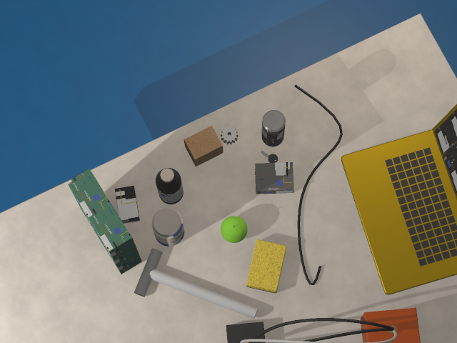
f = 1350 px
[request] Pixel <445, 273> is how far from the camera? Give it in m.
[reply] Approx. 3.10 metres
[request] How much distance separates the camera from the box at <127, 204>? Give it in m.
[reply] Approx. 3.12 metres
[request] Camera-to-pixel <214, 305> range? Give it in m.
[reply] Approx. 3.10 metres
[request] If you measured straight from the box at <127, 204> to pixel <445, 273> with a ruler, what would you get? Give it in m.
[reply] Approx. 0.75 metres
[request] How long would a straight line from pixel <214, 305> to the gear at <229, 132> be? Give it in m.
[reply] Approx. 0.41 metres
